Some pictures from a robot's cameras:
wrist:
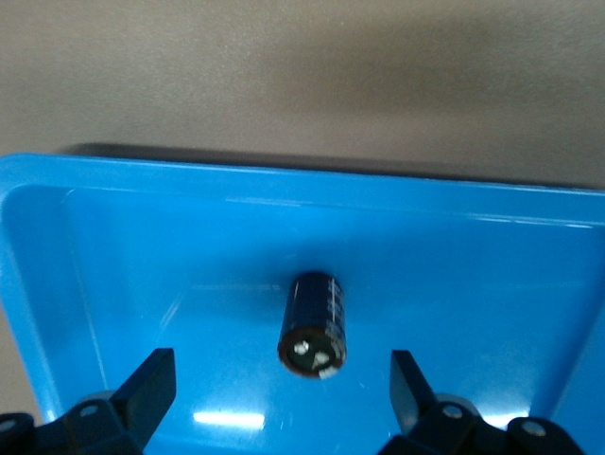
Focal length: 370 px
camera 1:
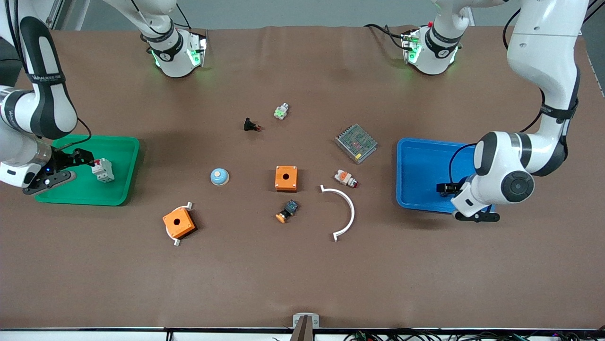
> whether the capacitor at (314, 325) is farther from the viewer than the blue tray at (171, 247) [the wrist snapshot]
Nope
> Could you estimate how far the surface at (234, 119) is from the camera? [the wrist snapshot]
167mm
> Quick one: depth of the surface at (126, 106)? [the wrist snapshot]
168mm
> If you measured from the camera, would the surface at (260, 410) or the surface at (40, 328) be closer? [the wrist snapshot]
The surface at (40, 328)
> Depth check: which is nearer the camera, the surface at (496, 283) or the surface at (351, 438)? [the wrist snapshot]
The surface at (496, 283)
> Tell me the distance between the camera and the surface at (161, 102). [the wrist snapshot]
167mm
